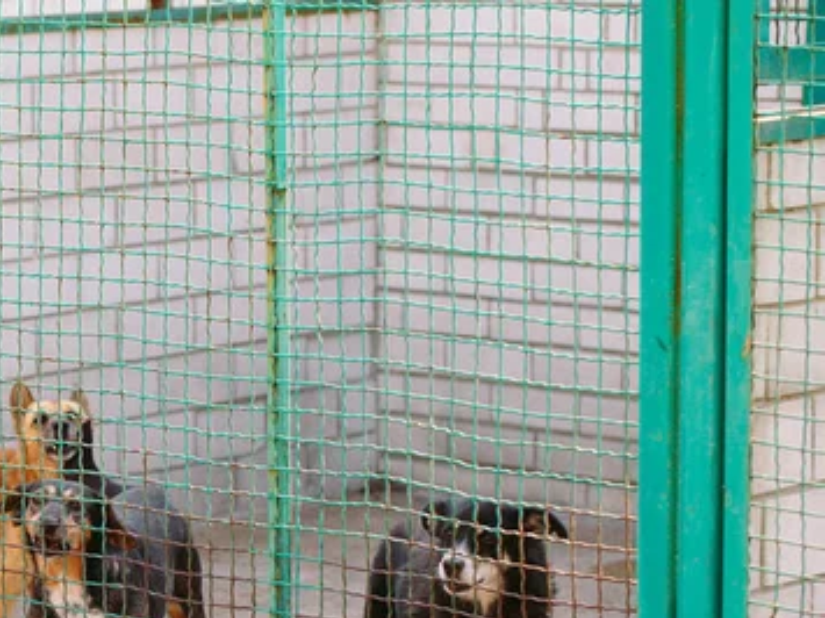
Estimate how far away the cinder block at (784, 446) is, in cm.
948.2
